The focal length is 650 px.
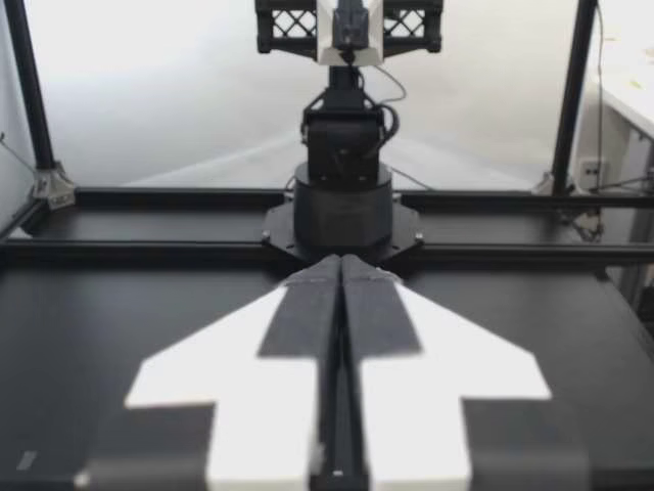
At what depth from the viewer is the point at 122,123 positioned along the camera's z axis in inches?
37.45

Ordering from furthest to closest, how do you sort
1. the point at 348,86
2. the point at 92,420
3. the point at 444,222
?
the point at 444,222 > the point at 348,86 > the point at 92,420

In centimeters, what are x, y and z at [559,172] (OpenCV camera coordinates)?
(29.1, -9.6, 89.5)

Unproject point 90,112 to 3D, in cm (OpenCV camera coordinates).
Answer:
(-37.0, -18.7, 93.8)

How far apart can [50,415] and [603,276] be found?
22.85 inches

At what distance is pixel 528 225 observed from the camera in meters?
0.850

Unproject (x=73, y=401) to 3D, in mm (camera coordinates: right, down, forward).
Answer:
(-233, 135, 552)

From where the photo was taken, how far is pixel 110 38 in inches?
35.25

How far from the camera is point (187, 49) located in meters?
0.912

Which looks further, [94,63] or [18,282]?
[94,63]

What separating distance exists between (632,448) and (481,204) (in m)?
0.446

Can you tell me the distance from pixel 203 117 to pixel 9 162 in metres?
0.267

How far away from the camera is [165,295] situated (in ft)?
2.300

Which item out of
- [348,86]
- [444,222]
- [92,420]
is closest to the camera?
[92,420]

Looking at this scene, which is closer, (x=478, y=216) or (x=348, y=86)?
(x=348, y=86)

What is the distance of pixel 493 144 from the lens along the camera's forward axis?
0.981m

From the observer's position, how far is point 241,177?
1.007 metres

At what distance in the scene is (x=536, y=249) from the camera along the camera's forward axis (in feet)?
2.499

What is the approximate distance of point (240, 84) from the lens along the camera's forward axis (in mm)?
942

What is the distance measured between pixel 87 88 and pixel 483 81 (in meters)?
0.565

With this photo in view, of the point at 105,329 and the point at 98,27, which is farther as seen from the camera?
the point at 98,27

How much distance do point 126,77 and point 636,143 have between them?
923mm

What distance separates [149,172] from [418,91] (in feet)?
1.381
